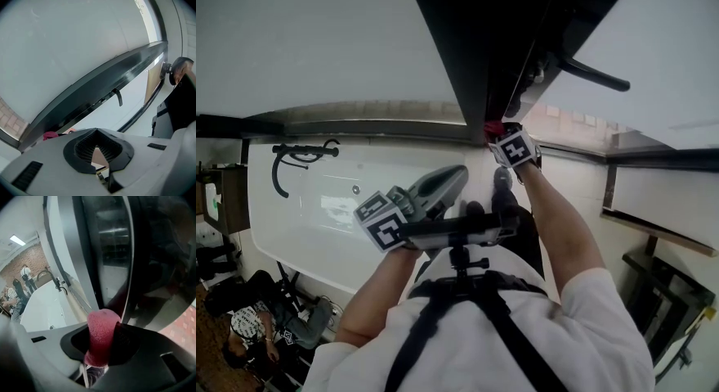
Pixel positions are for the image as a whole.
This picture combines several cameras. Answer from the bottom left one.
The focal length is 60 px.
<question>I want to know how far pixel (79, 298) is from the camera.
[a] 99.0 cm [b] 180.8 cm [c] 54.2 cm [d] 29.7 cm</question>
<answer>[a]</answer>
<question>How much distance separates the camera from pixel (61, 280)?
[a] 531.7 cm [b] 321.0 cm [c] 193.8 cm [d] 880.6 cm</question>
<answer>[c]</answer>
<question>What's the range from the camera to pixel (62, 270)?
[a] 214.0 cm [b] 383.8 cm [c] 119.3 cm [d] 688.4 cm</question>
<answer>[c]</answer>
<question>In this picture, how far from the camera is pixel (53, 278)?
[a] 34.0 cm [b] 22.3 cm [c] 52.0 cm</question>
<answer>[c]</answer>
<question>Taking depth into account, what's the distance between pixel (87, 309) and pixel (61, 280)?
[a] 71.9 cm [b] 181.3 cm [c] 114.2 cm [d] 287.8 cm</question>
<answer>[b]</answer>
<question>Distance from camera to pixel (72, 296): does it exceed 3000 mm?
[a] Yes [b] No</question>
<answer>[b]</answer>
